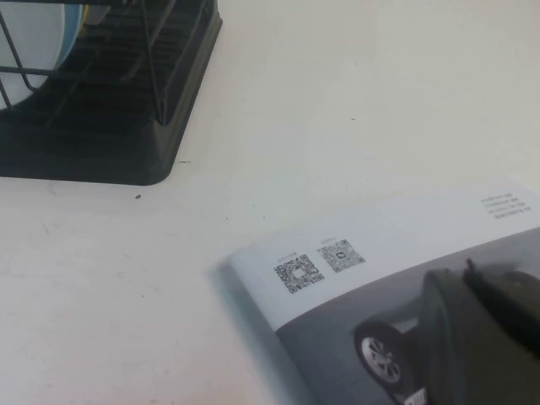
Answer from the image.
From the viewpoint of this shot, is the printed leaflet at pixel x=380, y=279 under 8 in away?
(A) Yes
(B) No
(B) No
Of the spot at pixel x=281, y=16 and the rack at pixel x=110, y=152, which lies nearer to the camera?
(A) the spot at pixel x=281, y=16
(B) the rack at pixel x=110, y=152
(B) the rack at pixel x=110, y=152
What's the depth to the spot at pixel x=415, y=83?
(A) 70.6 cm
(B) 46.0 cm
(B) 46.0 cm
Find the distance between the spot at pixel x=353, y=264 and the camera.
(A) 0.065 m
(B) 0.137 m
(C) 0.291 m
(C) 0.291 m
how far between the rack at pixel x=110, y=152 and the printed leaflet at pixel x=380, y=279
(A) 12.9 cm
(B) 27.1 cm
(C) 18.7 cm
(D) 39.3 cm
(C) 18.7 cm
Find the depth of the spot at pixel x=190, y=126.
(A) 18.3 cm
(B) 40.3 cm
(B) 40.3 cm
